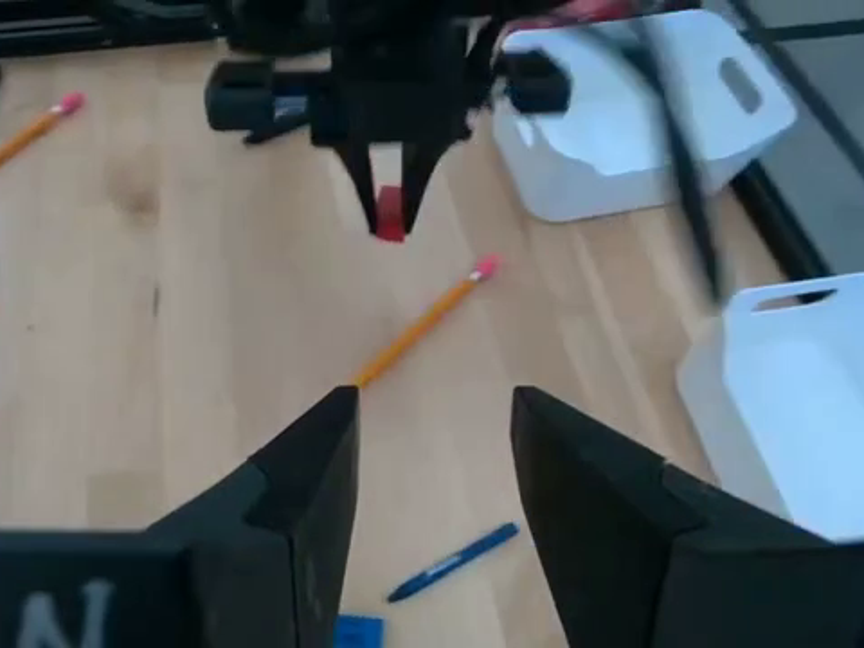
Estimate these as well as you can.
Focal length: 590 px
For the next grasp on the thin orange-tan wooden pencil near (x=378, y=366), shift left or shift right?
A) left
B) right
A

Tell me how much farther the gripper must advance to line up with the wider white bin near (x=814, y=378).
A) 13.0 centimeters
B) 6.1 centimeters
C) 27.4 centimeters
C

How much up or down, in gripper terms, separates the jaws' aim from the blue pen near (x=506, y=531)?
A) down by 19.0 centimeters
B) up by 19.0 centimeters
A

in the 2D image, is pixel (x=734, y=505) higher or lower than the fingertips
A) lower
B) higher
A

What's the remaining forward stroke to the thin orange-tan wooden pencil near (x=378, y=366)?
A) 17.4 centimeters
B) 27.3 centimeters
B

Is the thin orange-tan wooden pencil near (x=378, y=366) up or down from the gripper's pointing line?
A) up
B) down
B

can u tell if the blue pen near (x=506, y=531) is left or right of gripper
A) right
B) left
A

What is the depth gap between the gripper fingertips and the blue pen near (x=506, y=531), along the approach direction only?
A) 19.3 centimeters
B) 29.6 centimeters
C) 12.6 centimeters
A

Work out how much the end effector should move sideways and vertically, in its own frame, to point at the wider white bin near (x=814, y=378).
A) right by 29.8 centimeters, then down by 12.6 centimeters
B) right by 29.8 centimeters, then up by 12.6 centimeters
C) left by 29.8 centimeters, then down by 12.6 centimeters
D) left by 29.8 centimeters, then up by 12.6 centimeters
A

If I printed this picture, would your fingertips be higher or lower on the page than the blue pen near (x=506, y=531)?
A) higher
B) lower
A

